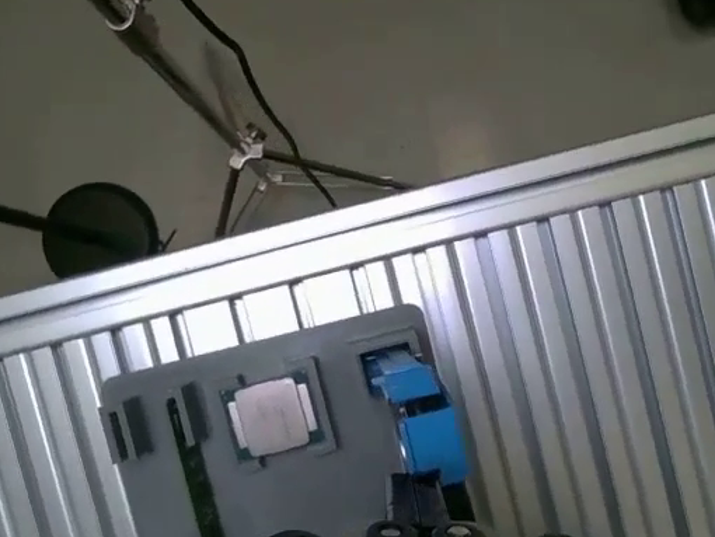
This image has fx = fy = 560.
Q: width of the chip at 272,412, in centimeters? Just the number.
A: 5.0
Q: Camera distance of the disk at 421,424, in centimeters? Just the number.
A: 19.1
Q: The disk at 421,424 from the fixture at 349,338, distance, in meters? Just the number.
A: 0.154
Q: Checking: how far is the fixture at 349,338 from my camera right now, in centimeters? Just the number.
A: 34.1
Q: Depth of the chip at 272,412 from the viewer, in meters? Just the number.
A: 0.330
